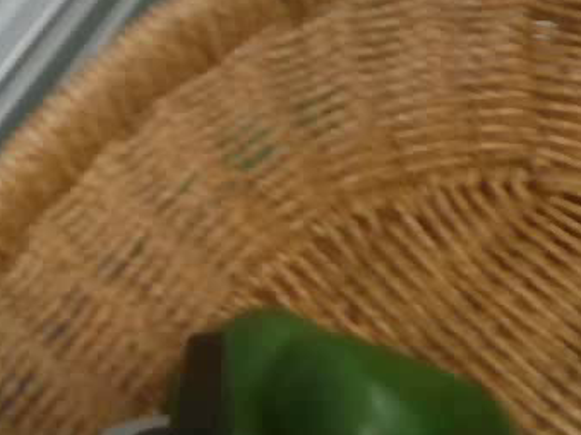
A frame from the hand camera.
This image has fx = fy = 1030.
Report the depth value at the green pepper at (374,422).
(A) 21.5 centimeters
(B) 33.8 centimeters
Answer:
A
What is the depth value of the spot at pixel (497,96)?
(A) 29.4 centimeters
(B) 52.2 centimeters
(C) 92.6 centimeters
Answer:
A
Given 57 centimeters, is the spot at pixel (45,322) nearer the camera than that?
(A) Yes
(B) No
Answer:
A
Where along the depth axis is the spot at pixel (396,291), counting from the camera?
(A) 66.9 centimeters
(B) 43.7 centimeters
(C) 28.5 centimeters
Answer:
C
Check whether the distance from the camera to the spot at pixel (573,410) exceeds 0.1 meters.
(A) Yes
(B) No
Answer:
A
